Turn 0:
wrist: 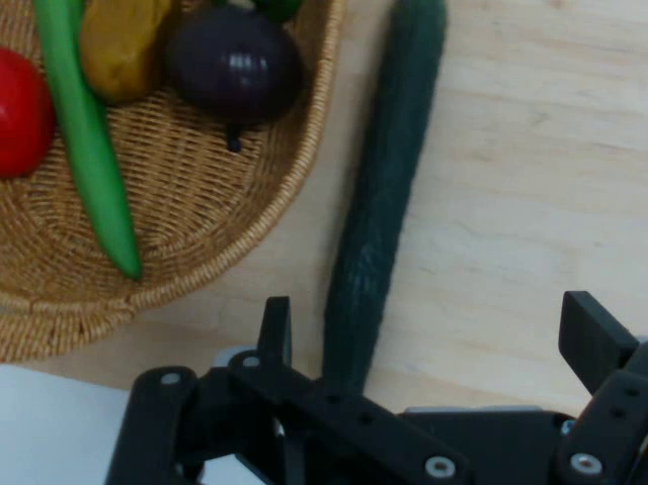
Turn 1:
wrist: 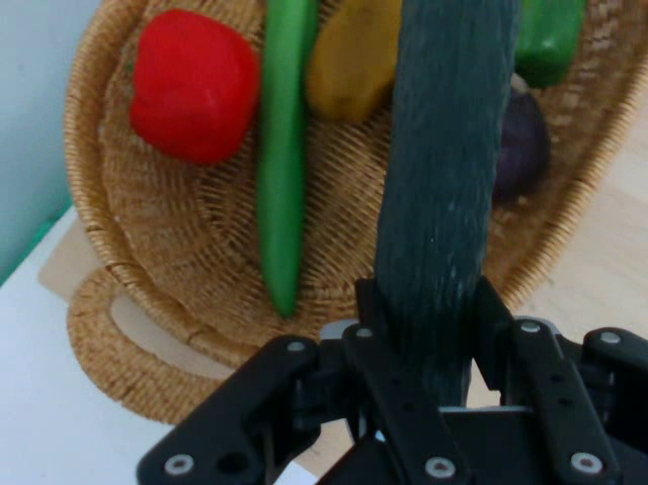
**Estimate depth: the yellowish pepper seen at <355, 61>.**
Seen from the camera, the yellowish pepper seen at <355, 61> lies at a depth of 32.4cm.

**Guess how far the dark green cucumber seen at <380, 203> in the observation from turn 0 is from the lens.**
The z-distance from the camera to the dark green cucumber seen at <380, 203> in the observation from turn 0 is 36.2cm.

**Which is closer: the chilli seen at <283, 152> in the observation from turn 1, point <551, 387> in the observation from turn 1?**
Between the chilli seen at <283, 152> in the observation from turn 1 and point <551, 387> in the observation from turn 1, the lens is nearest to point <551, 387> in the observation from turn 1.

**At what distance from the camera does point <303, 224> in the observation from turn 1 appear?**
Point <303, 224> in the observation from turn 1 sits 35.9cm from the camera.

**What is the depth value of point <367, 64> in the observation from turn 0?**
Seen from the camera, point <367, 64> in the observation from turn 0 lies at a depth of 41.7cm.

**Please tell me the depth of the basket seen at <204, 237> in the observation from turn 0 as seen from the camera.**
The basket seen at <204, 237> in the observation from turn 0 sits 38.4cm from the camera.

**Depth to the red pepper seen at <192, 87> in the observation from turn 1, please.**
The depth of the red pepper seen at <192, 87> in the observation from turn 1 is 31.4cm.

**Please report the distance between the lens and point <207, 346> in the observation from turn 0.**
Judging by eye, point <207, 346> in the observation from turn 0 is 36.5cm from the camera.

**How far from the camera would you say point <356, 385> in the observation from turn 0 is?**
Point <356, 385> in the observation from turn 0 is at a depth of 34.2cm.

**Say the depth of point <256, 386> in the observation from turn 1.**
Point <256, 386> in the observation from turn 1 lies at roughly 12.7cm from the camera.

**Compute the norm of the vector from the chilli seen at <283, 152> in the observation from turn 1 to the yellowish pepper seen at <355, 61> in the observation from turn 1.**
Taking depth into account, the chilli seen at <283, 152> in the observation from turn 1 and the yellowish pepper seen at <355, 61> in the observation from turn 1 are 6.3cm apart.

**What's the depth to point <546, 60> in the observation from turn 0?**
Along the camera's viewing axis, point <546, 60> in the observation from turn 0 is 41.0cm out.

